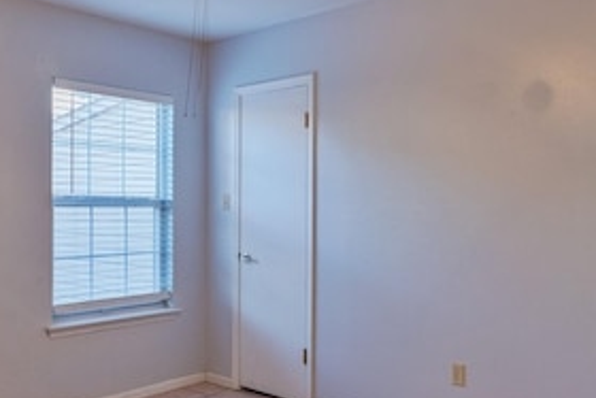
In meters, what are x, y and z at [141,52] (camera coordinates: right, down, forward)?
(-1.03, -0.96, 4.22)

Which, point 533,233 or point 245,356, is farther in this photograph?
point 245,356

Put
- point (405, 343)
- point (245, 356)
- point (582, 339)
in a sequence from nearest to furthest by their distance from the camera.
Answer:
1. point (582, 339)
2. point (405, 343)
3. point (245, 356)

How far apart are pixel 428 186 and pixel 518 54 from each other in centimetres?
78

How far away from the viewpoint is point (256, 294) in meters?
4.28

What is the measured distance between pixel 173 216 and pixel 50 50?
1.32 metres

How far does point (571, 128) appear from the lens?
2922mm

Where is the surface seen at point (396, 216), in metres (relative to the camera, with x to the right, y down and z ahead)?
(0.54, 0.10, 3.53)

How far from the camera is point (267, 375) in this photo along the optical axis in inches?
165

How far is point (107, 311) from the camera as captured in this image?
406cm

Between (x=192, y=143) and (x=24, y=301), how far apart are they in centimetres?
158

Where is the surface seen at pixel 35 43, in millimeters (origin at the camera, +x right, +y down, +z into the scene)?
(-1509, -889, 3671)

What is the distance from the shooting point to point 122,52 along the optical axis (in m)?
4.11

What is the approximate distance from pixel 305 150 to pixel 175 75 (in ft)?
3.75

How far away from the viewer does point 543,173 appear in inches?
118

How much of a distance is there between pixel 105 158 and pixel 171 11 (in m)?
1.00

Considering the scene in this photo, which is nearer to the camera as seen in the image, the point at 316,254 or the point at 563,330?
the point at 563,330

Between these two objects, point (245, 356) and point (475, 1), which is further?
point (245, 356)

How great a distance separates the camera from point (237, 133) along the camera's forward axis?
440cm

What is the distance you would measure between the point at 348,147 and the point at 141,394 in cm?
209

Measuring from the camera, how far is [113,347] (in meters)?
4.01

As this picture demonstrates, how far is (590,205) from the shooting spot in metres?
2.86

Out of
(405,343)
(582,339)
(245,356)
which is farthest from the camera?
(245,356)
